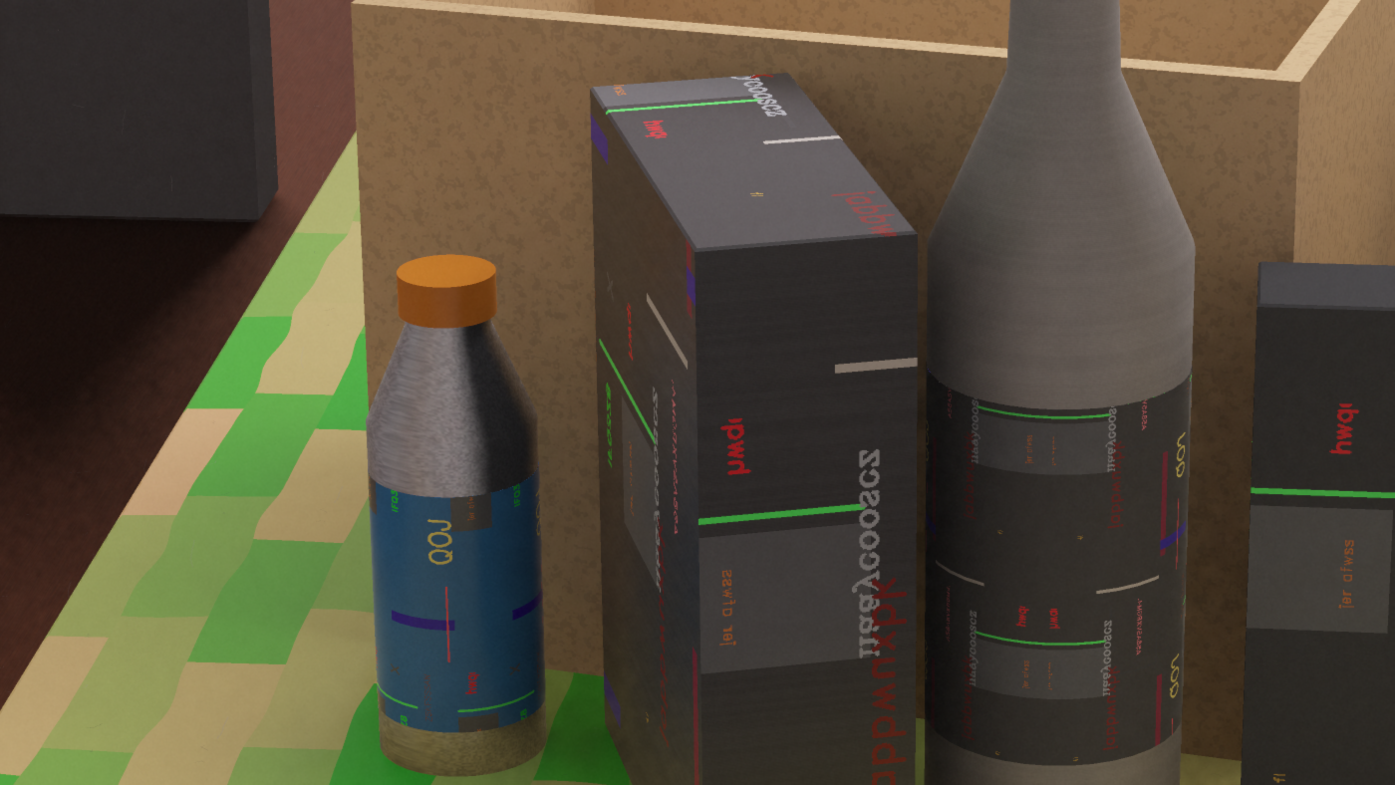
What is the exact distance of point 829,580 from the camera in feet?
3.936

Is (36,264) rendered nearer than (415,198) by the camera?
No

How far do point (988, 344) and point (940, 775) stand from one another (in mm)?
142

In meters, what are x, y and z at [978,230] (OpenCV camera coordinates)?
(0.078, -0.045, 1.210)

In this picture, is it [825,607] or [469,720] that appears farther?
[469,720]

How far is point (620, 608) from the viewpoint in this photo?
1326 mm

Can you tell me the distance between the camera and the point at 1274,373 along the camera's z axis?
1241 mm

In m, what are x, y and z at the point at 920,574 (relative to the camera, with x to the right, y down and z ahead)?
(0.070, 0.057, 1.358)

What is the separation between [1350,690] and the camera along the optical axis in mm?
1273

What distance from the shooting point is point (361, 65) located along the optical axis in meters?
1.361

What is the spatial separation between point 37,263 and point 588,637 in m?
2.473

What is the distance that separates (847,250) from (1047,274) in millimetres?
66

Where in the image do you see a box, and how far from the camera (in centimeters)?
(752,440), 118.0 centimeters

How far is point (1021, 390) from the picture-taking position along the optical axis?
1212 mm

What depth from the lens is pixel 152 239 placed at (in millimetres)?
3867

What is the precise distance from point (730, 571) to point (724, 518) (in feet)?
0.052

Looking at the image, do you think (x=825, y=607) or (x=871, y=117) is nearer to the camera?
(x=825, y=607)

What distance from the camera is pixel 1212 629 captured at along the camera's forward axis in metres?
1.331
